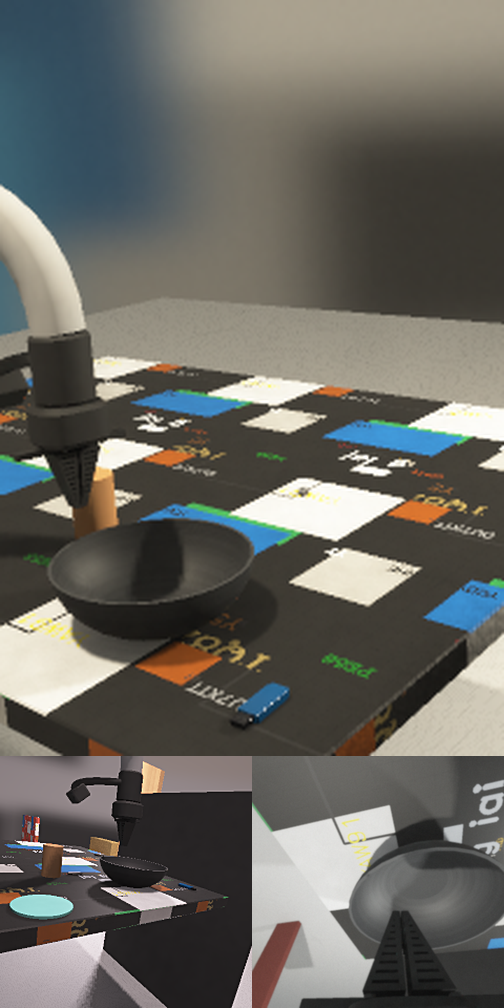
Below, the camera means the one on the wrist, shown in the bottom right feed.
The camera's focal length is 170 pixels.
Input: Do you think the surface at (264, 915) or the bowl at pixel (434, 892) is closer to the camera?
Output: the bowl at pixel (434, 892)
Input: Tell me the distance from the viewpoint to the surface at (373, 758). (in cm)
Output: about 14.2 cm
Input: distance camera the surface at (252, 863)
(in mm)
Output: about 1169 mm
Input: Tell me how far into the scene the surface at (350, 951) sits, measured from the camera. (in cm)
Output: about 201.7 cm
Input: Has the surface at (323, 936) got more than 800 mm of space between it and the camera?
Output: yes
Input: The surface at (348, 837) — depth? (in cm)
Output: about 19.3 cm
